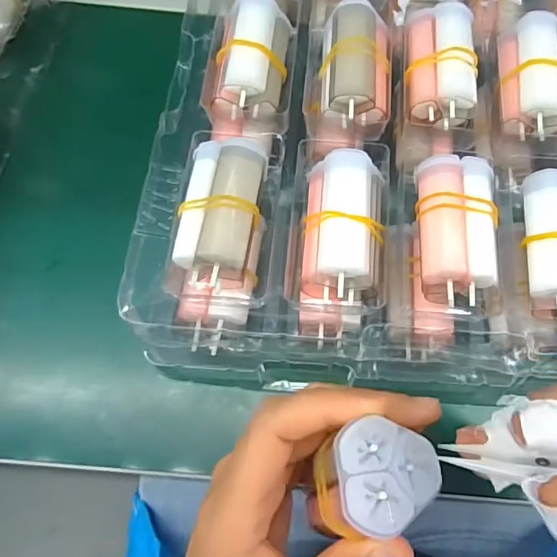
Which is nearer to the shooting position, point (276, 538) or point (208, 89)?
point (276, 538)

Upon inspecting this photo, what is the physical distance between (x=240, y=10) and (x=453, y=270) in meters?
0.175

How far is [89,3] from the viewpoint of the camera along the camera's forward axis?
13.68 inches

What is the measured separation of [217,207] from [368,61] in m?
0.112

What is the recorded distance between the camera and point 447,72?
0.768ft

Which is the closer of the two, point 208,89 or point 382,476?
point 382,476

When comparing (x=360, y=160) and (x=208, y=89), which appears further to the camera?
(x=208, y=89)

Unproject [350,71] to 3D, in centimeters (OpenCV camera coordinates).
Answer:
(3.7, -10.6, 24.0)

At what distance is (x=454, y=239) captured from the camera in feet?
0.674

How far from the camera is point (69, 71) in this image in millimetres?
347

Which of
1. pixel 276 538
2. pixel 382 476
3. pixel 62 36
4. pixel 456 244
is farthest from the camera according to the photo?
pixel 62 36

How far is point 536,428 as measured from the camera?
0.130 m

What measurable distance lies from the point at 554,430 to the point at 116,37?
38.0cm

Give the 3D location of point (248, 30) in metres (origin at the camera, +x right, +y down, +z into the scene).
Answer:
(-0.015, -0.131, 0.250)

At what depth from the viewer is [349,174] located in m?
0.221

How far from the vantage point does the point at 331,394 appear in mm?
177

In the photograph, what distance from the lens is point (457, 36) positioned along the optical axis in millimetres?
244

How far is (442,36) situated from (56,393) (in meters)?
0.275

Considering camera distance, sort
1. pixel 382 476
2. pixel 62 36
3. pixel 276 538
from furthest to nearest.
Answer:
pixel 62 36 → pixel 276 538 → pixel 382 476

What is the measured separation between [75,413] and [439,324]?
0.614ft

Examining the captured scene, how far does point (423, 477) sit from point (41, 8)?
0.355 m

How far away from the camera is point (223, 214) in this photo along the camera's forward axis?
21.6cm

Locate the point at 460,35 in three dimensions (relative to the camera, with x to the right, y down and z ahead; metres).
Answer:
(0.099, -0.131, 0.244)
